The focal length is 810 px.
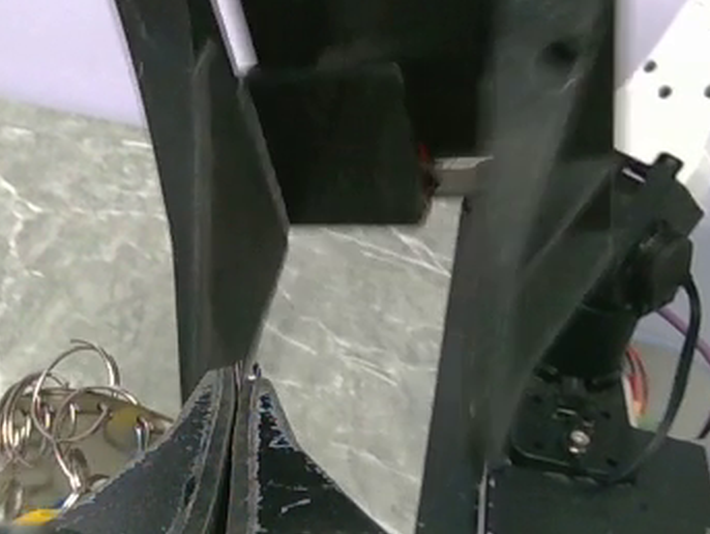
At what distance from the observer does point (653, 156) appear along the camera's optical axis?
0.432 m

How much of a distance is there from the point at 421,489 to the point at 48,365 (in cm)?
22.8

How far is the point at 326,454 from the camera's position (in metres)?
0.444

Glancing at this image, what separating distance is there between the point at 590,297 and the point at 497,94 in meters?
0.340

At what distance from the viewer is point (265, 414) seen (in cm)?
12.0

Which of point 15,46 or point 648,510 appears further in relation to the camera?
point 15,46

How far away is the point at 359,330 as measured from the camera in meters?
0.545

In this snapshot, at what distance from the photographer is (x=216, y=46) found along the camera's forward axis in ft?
0.567

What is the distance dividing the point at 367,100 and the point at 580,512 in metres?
0.316

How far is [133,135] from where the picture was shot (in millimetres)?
745

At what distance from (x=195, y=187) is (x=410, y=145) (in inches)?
2.18

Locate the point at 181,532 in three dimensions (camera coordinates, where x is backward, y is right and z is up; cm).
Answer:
(-7.6, -1.7, -2.6)

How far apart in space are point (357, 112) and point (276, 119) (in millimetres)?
21

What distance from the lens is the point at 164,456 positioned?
0.100 meters

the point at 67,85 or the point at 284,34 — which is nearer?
the point at 284,34

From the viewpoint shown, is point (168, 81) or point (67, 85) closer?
point (168, 81)

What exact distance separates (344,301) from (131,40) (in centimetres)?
40.6

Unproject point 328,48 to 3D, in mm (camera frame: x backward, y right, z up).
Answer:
(-185, -6, 49)

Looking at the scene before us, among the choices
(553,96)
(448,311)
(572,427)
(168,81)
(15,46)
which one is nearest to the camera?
(553,96)

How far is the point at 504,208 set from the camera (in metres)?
0.153

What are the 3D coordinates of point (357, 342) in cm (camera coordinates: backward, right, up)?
(-53.1, 0.0, -4.9)

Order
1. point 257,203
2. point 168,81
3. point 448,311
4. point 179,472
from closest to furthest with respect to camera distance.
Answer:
point 179,472 < point 168,81 < point 257,203 < point 448,311

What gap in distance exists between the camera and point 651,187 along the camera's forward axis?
1.397 ft
